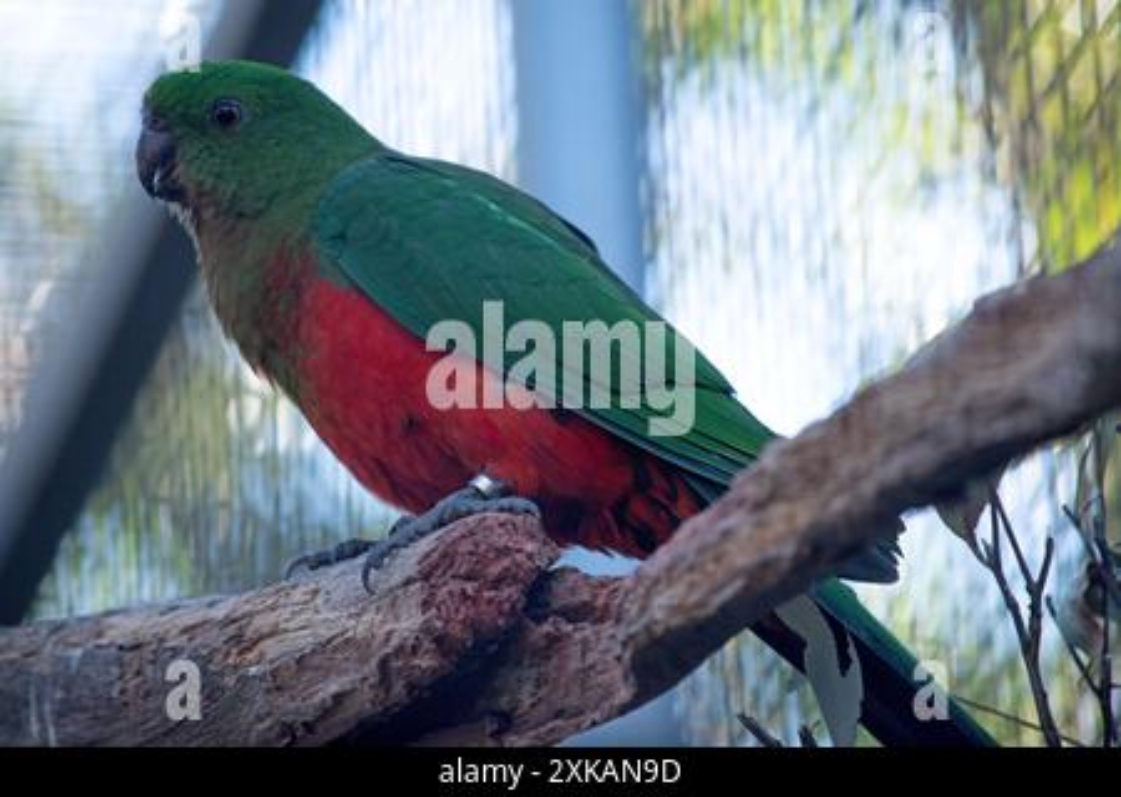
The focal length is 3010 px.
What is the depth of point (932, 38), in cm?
98.1
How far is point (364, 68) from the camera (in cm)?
104.7
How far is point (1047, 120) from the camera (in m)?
0.952
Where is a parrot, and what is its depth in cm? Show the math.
Pixel: (367, 359)
Opposite edges: (143, 105), (987, 740)
Apparent size = sqrt((987 - 143)**2 + (740 - 105)**2) = 1056 px
Real size ~ 33.0 cm
Depth = focal length * real size / apparent size = 3010 * 33.0 / 1056 = 94.1 cm
